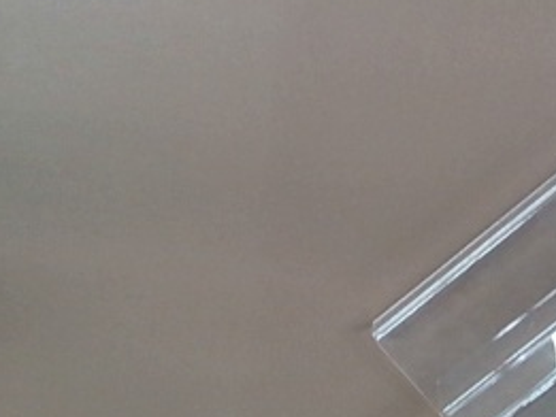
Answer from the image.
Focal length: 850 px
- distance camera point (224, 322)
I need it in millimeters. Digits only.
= 634
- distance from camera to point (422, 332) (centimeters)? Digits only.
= 60.5
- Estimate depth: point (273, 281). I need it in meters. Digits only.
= 0.622
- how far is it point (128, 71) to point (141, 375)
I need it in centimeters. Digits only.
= 22.2
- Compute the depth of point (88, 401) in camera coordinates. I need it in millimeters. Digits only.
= 661
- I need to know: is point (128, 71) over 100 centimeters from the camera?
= no
